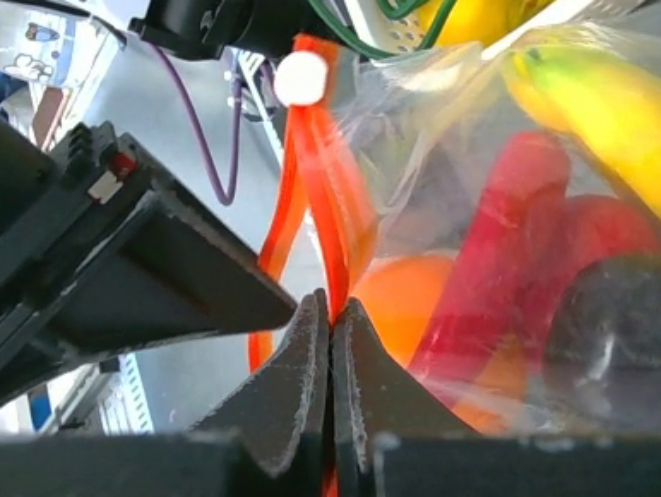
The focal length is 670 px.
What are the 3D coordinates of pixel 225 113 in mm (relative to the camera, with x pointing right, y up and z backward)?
(-105, 134, -665)

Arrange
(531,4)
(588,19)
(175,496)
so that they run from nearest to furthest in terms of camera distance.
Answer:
(175,496) → (588,19) → (531,4)

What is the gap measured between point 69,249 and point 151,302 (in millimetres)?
33

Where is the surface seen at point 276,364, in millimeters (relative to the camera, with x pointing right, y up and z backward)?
(-8, -18, -105)

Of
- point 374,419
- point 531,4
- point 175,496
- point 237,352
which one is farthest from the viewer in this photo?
point 237,352

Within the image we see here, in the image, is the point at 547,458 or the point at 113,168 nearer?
the point at 547,458

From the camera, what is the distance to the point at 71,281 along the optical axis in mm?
212

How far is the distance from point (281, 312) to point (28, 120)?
1025 millimetres

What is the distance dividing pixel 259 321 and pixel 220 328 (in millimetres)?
15

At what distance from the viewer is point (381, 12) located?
40.5cm

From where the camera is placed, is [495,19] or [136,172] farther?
[495,19]

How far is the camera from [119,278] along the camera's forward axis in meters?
0.22

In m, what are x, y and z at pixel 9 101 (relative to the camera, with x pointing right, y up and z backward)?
(-0.582, 0.266, -1.208)

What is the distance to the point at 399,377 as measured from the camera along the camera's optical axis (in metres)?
0.10

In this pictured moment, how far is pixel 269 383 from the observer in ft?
0.32

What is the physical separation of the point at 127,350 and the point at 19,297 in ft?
0.14

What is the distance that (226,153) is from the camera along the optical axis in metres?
0.66

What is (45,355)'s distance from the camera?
21.9 centimetres

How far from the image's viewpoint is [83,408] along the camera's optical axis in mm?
886

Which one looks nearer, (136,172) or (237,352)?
(136,172)

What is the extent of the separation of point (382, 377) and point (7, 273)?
0.499 feet

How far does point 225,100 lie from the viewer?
0.67 meters
